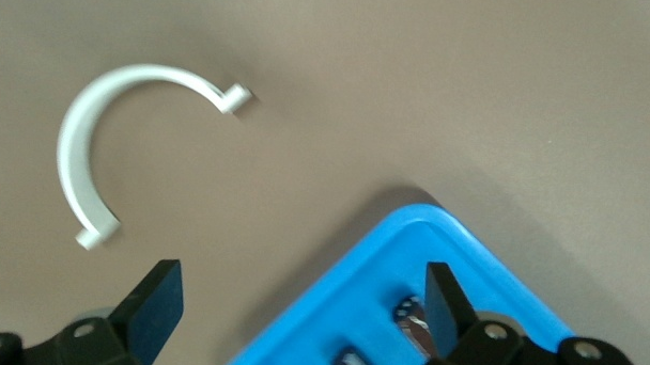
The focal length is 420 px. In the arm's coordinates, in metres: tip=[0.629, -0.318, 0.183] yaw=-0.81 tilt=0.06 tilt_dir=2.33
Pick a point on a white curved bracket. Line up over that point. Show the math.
White curved bracket: at (98, 223)
Spot straight below the gripper: (331, 180)
Gap right in the image ~ -0.203 m
Gap up in the image ~ -0.035 m
Image right, in the arm's axes = (cos(yaw), sin(yaw)) = (cos(-0.81), sin(-0.81)) = (0.689, -0.724)
Image up, in the arm's axes = (-sin(yaw), cos(yaw)) = (0.724, 0.689)
Move = gap right * image right + gap up * image up = -0.203 * (0.689, -0.724) + (-0.035) * (0.724, 0.689) = (-0.165, 0.123) m
Goal = tip + move = (0.629, -0.318) + (-0.165, 0.123) = (0.464, -0.195) m
Distance to move = sqrt((-0.165)**2 + 0.123**2) = 0.206 m
Lined up to begin with (within 0.02 m)? 0.206 >= 0.02, so no
